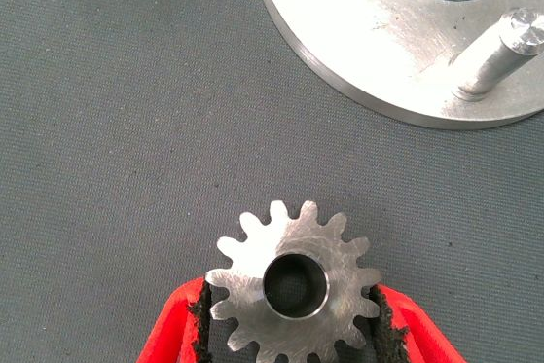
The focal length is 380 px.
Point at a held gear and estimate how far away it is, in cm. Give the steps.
Position in the image: (238, 285)
Endpoints: (214, 318), (358, 266)
Span in the image = sqrt((358 - 214)^2 + (318 - 266)^2) = 153 px
True span: about 3.8 cm
Distance from the camera = focal length * true span / span in the image = 380 * 3.8 / 153 = 9.4 cm
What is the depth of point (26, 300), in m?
0.105
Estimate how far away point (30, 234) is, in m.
0.109
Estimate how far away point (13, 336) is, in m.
0.103
